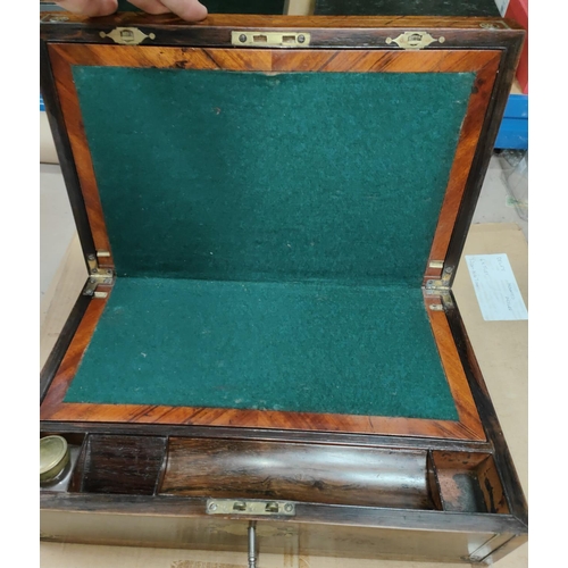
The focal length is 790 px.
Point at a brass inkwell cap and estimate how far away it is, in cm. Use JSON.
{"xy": [52, 457], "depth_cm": 57.3}
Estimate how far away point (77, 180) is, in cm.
63.8
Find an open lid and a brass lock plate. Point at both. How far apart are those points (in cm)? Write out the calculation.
Open lid: pixel (277, 175), depth ~ 62.7 cm
Brass lock plate: pixel (250, 507), depth ~ 53.8 cm
Offset in the image plane ~ 23.8 cm
Depth offset = 62.7 - 53.8 = 8.9 cm
Total distance = sqrt(offset in the image plane**2 + depth offset**2) = sqrt(23.8**2 + 8.9**2) = 25.4 cm
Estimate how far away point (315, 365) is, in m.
0.63
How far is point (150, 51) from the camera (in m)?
0.57
